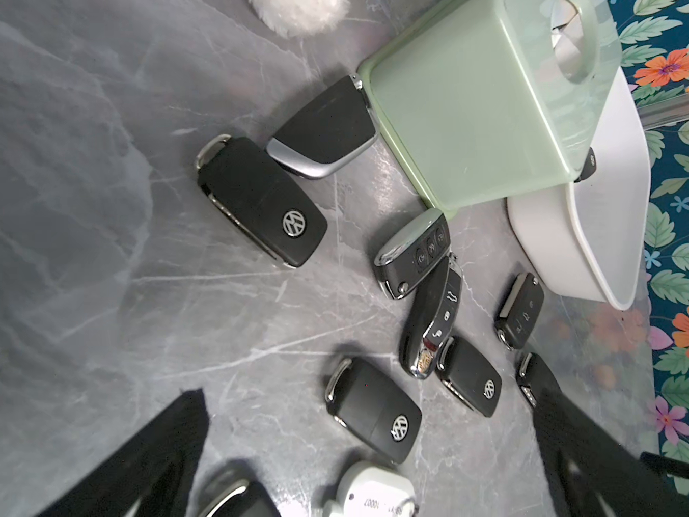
Tell me the width of the black car key located at (246, 184) in the real world. Answer in cm.
Answer:
about 3.3 centimeters
Let me check the distance from the black car key located at (246, 184) to the round silver badge located at (293, 220). Answer in cm.
Answer:
about 2.7 centimeters
